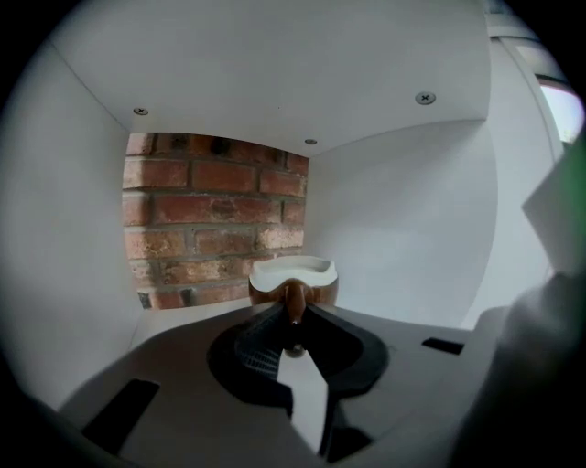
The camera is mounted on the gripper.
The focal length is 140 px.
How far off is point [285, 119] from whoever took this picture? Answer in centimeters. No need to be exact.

About 11 cm

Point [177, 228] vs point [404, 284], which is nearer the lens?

Point [404, 284]

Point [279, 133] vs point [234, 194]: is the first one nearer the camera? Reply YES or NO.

YES

